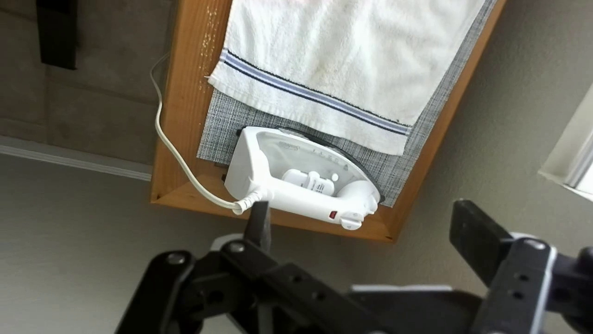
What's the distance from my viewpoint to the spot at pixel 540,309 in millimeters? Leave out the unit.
80
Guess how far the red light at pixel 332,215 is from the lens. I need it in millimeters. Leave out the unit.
412
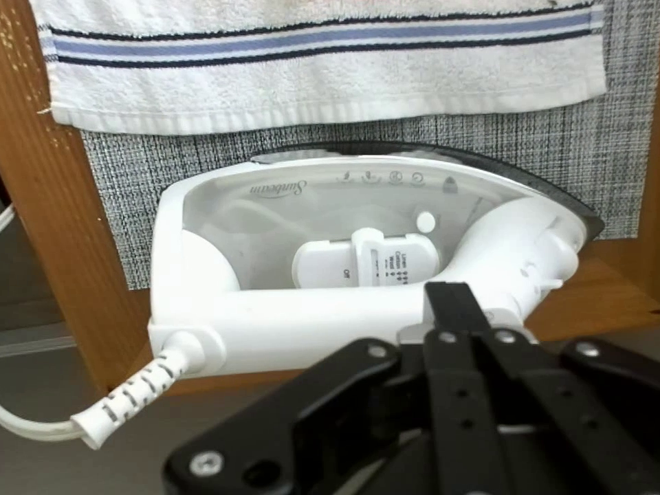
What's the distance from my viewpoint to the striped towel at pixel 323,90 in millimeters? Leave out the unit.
278
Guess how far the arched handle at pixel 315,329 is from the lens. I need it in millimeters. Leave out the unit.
199
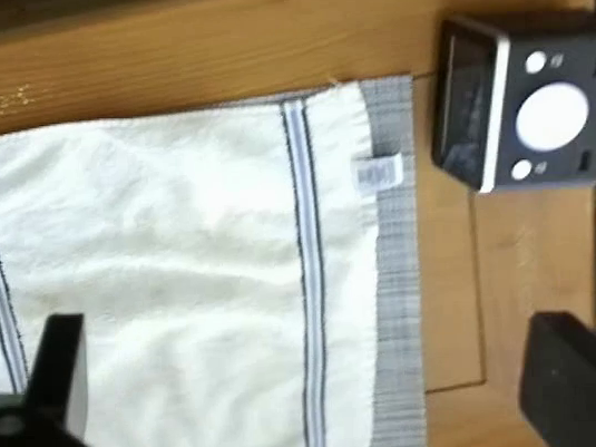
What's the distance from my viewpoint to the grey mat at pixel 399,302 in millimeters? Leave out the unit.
631
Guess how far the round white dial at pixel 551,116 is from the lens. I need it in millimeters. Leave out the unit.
509
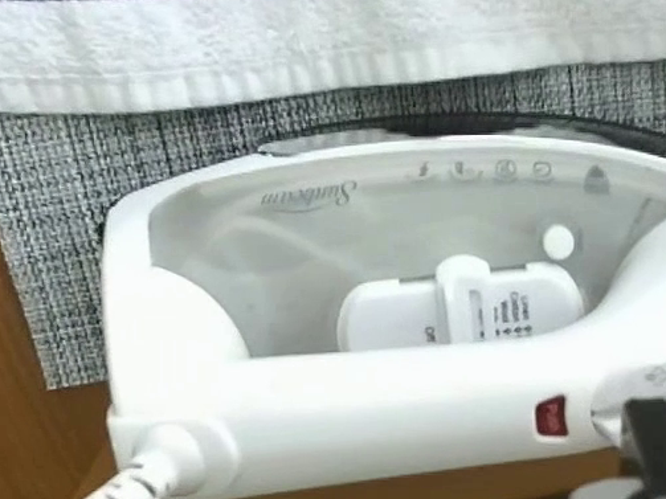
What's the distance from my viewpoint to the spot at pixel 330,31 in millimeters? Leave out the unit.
329
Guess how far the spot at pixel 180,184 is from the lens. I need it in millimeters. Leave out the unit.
320
